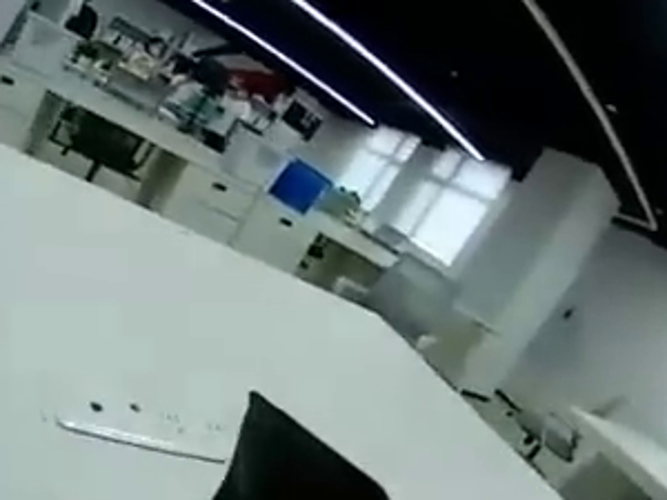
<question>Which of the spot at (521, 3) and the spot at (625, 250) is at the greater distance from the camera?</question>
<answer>the spot at (625, 250)</answer>
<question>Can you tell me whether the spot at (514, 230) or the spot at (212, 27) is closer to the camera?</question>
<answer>the spot at (514, 230)</answer>
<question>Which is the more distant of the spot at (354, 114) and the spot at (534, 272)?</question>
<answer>the spot at (354, 114)</answer>
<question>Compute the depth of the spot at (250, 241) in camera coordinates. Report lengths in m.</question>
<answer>approximately 2.40 meters</answer>
